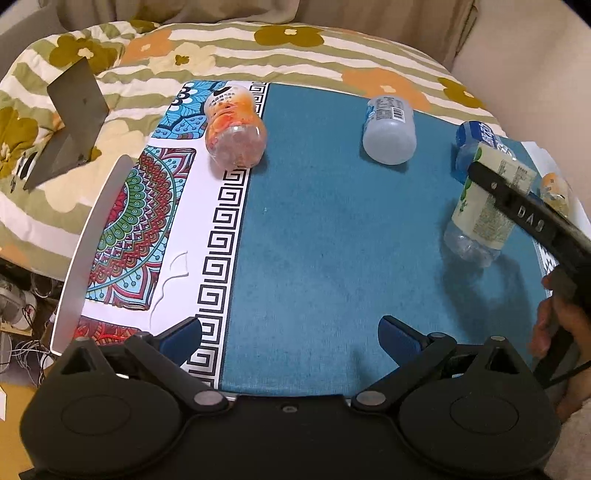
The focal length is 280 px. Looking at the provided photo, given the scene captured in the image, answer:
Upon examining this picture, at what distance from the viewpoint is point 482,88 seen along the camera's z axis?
0.858m

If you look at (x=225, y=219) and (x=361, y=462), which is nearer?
(x=361, y=462)

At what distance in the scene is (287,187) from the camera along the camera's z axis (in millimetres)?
262

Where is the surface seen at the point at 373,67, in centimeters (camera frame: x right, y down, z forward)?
(28.6, -65.4, 75.5)

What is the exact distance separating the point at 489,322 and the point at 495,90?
1198 mm

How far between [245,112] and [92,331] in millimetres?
231

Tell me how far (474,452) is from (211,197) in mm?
258

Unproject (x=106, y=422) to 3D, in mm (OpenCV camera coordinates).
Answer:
(-41, 37, 43)

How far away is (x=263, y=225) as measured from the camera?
240 mm

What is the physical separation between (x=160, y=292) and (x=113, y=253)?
0.057 m

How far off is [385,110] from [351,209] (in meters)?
0.120

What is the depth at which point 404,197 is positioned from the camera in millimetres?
273

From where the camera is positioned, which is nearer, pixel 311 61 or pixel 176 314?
pixel 176 314

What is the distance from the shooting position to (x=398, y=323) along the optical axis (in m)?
0.124

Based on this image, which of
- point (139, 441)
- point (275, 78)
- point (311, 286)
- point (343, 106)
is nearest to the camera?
point (139, 441)

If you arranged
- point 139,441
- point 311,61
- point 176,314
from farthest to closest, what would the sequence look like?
point 311,61 → point 176,314 → point 139,441

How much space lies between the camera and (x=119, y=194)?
22.2 centimetres

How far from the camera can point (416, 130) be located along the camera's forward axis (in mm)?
334

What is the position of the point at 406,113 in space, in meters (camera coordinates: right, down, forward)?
(0.129, -0.158, 0.255)

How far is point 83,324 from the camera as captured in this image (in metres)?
0.174

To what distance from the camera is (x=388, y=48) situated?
33.37 inches

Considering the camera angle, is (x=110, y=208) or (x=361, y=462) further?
(x=110, y=208)

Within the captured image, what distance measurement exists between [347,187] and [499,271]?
0.663ft
